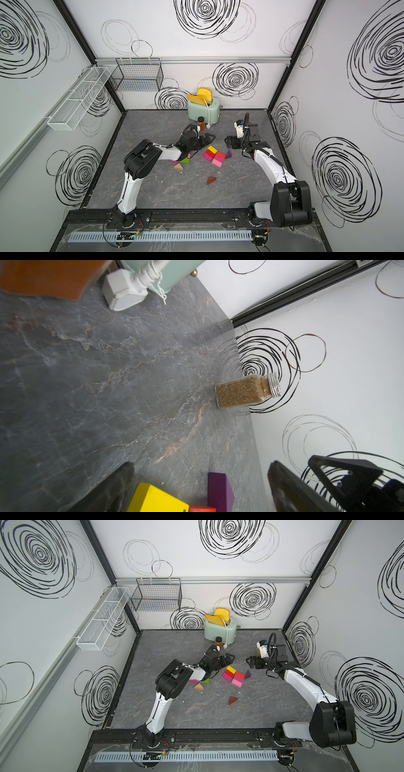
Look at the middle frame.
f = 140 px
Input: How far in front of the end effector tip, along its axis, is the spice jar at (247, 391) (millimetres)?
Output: That'd be 162 millimetres.
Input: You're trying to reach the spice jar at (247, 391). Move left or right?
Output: The spice jar at (247, 391)? right.
